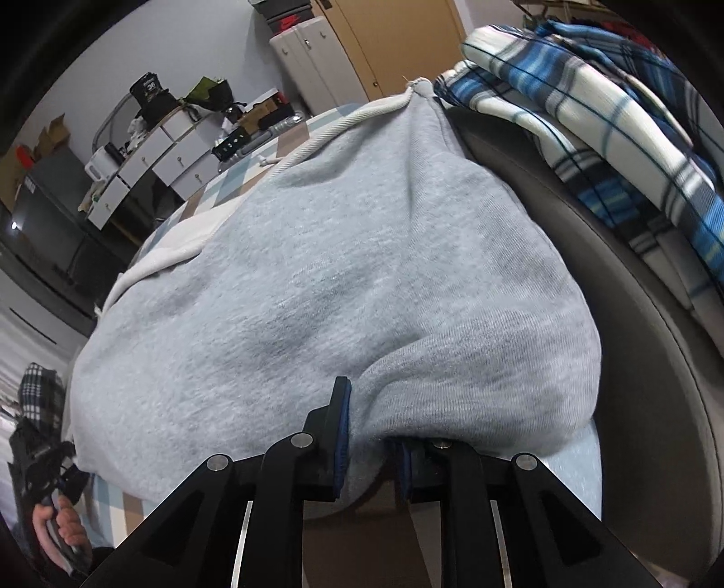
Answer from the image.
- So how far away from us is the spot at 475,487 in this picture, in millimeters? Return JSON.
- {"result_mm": 53}
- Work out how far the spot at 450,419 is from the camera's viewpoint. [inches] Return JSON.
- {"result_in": 2.9}
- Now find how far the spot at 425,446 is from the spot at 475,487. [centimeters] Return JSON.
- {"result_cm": 2.3}
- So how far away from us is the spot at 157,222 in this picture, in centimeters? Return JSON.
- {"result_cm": 123.6}
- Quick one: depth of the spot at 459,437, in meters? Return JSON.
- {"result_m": 0.072}
